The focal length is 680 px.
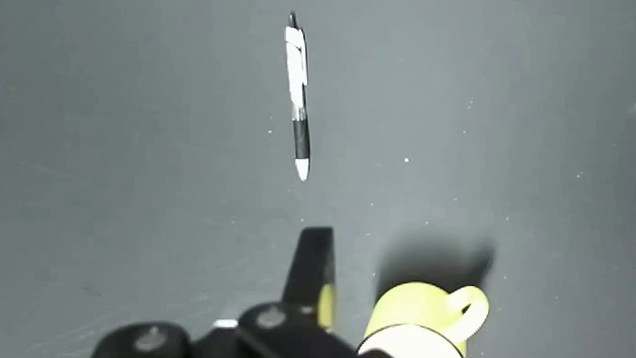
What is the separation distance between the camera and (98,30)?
23.66 inches

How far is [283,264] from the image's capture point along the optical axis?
639mm

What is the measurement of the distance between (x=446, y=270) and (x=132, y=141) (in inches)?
12.01

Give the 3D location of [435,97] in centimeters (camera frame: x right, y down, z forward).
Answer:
(9.8, -6.7, 55.3)

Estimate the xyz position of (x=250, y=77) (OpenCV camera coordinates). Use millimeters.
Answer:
(-55, -86, 584)

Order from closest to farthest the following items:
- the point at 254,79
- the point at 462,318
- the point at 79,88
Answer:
the point at 462,318, the point at 254,79, the point at 79,88

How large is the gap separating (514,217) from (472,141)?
78 millimetres

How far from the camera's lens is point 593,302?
1.904 feet

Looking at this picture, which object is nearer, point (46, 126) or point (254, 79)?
point (254, 79)

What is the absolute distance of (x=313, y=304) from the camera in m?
0.126

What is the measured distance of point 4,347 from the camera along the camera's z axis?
29.32 inches

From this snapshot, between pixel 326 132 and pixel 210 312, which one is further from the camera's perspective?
pixel 210 312

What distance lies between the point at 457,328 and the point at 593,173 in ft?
0.560

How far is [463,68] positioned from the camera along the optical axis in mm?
539

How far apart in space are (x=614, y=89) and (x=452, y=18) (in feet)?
0.461

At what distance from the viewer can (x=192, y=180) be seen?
2.067ft

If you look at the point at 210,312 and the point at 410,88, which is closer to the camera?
the point at 410,88

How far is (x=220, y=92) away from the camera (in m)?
0.595

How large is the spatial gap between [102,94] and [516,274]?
0.399 m

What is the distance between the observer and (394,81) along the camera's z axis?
55.6 cm

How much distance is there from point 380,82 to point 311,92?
0.060 m

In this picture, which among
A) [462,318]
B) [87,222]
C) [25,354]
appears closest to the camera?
[462,318]

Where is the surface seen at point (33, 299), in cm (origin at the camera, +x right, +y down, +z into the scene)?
(-28.1, 12.0, 71.5)
